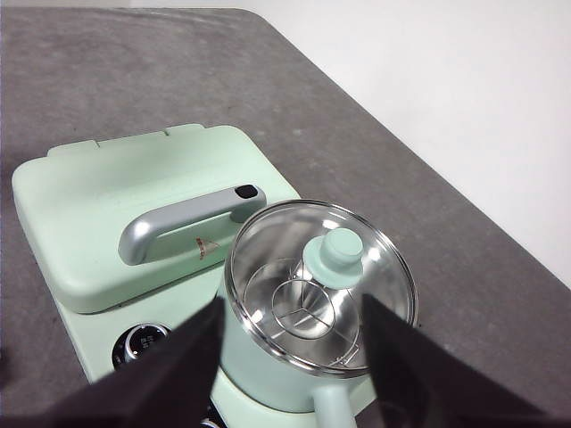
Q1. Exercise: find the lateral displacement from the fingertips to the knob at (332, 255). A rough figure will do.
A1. Looks like 0.03 m right.

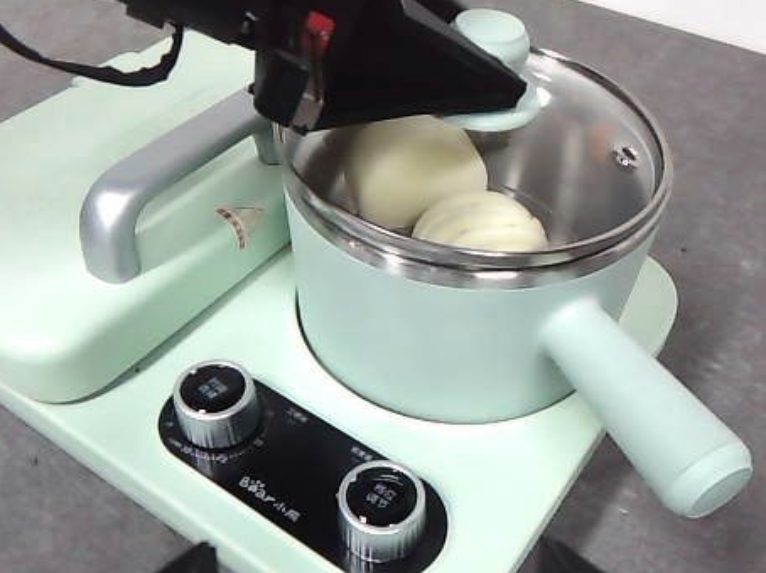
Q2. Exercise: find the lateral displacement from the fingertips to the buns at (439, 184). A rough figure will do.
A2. Looks like 0.03 m right.

